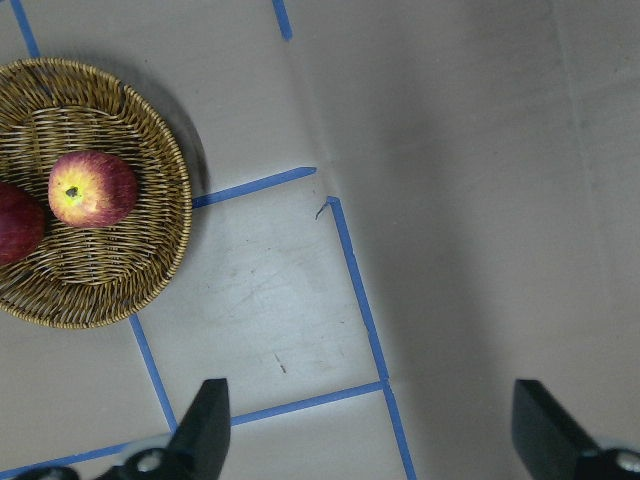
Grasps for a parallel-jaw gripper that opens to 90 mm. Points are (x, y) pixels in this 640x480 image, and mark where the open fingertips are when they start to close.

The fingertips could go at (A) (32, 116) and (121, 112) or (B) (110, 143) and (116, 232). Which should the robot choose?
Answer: B

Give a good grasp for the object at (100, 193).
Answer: [[67, 148], [113, 234]]

